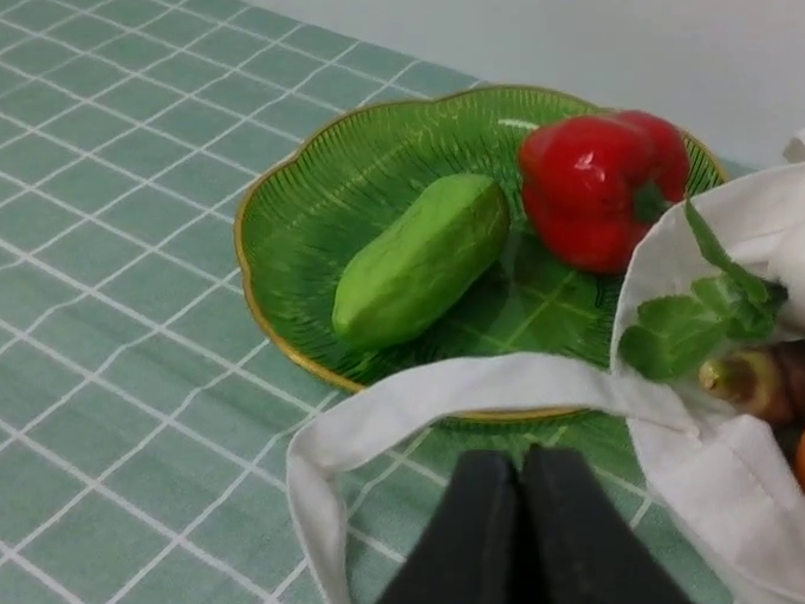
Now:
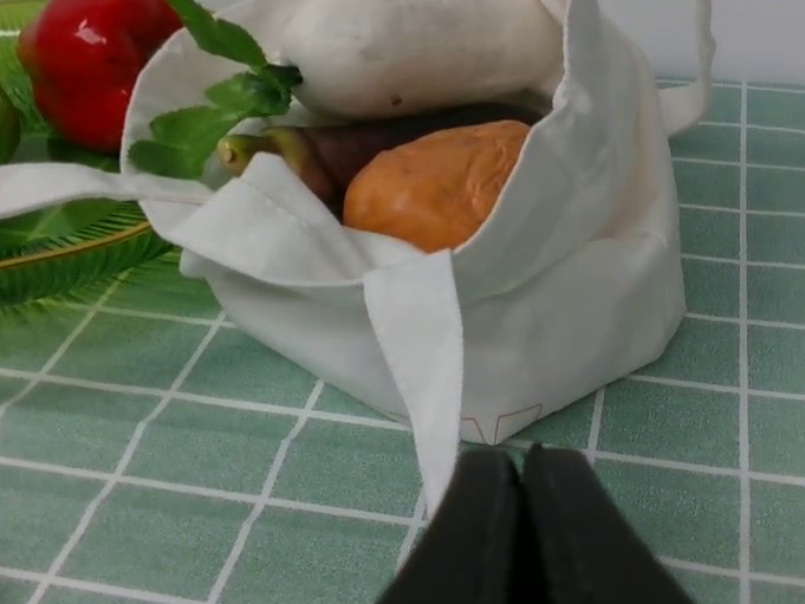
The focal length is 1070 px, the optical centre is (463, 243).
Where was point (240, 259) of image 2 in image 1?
[716, 538]
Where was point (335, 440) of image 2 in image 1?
out of view
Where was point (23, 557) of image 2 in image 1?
out of view
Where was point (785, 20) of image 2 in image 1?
out of view
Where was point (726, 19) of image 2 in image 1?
out of view
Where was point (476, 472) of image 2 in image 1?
on the gripper
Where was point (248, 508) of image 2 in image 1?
out of view
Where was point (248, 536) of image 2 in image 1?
out of view
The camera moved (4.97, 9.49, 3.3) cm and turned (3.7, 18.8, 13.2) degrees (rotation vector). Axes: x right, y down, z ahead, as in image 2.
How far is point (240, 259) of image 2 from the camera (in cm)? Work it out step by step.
Match in image 1: (716, 538)
Lens distortion: small
With the camera's turn undone = (716, 538) rotated by (-3.7, -18.8, -13.2) degrees = (432, 578)
Shift in y = 578 - 259 = 319 px
Pixels from centre = 578 - 243 = 335 px
Depth = (focal length * move down - pixels from centre * move ahead) / shift = (1070 * 9.49 - 335 * 3.3) / 319 = (10154.3 - 1105.5) / 319 = 9048.8 / 319 = 28.4 cm
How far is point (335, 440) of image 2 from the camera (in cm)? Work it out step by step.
Match in image 1: out of view, so can't triangulate
Depth: about 34.6 cm
